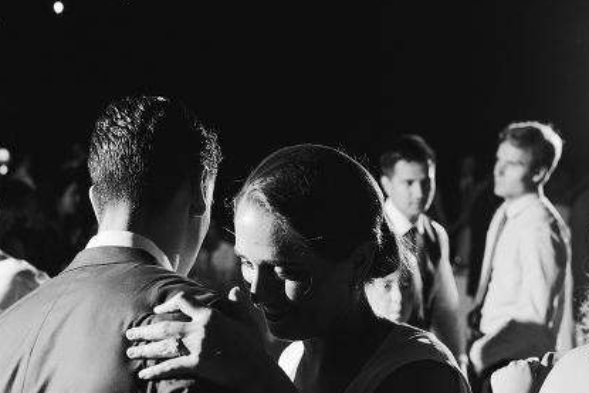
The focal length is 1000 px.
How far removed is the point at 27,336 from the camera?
4.15ft

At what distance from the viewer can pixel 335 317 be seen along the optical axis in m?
1.44

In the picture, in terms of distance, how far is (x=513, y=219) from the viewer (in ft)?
12.5

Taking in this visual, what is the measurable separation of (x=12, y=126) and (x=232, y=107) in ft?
11.8

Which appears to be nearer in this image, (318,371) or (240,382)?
(240,382)

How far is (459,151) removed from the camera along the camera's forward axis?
13.1 meters

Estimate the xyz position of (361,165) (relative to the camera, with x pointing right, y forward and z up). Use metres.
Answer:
(0.10, 1.57, 0.05)

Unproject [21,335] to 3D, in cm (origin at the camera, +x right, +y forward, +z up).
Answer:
(-35, 128, -18)

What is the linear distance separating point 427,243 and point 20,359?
253cm

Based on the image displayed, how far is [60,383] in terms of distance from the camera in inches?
47.5

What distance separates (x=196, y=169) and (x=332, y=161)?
0.20 metres

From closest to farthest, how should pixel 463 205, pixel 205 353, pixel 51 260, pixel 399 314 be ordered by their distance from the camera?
pixel 205 353 < pixel 399 314 < pixel 51 260 < pixel 463 205

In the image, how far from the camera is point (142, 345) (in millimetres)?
1164

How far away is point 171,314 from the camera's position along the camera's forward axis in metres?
1.20

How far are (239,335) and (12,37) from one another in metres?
11.2

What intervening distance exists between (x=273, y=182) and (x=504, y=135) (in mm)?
2675

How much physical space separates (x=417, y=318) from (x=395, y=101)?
928 centimetres

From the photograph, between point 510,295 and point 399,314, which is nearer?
point 399,314

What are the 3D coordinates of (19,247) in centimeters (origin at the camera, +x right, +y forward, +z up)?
(-126, 464, -24)

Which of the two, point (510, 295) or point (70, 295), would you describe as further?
point (510, 295)

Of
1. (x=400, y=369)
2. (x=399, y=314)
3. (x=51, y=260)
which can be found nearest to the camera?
(x=400, y=369)

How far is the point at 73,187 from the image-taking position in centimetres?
707

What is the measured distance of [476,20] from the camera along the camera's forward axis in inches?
478
